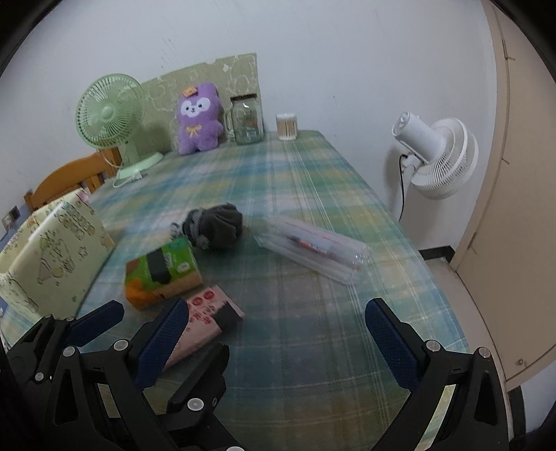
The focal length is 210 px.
Roughly how far is the point at (332, 415) from the point at (314, 220) in the actual scene in millimetres?

191 mm.

please estimate depth for the point at (226, 182)
(Unit: millimetres)

348 mm.

Give me the depth of the point at (266, 115). (Unit: millimetres)

590 mm.

How much further from the camera does the point at (314, 220) appear to be than the point at (255, 271) in millimetres?

47 mm.

